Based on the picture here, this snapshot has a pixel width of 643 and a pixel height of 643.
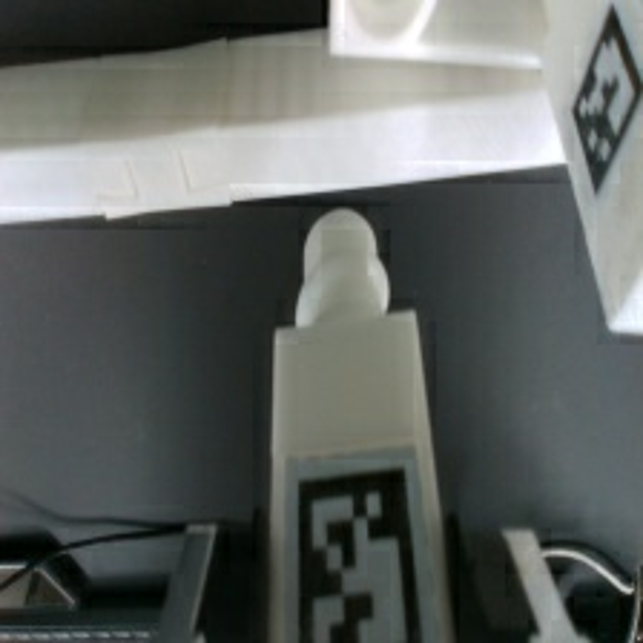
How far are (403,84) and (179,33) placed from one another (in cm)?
8.8

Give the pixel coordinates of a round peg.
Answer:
(340, 274)

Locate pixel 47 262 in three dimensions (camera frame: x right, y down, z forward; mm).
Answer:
(-145, -16, 237)

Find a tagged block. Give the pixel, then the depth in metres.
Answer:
(589, 144), 0.127 metres

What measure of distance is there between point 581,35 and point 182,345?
8.63 inches

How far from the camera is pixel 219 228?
22.7 centimetres

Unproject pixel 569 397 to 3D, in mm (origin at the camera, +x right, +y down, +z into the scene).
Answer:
(160, 30, 299)

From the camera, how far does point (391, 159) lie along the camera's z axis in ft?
0.56

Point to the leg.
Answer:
[351,460]

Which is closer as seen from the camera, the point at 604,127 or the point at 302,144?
the point at 604,127

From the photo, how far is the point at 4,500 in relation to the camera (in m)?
0.35

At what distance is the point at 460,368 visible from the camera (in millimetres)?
283

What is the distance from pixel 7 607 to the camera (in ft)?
1.20

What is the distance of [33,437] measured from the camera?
314 millimetres

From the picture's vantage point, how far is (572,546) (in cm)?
39.8

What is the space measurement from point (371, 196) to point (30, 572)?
335 mm

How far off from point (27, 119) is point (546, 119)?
0.19 meters

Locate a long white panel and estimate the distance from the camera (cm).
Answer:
(173, 144), 16.8 cm

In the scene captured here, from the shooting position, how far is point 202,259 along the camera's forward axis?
0.24 m

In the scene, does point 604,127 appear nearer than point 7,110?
Yes

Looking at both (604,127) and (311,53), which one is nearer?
(604,127)
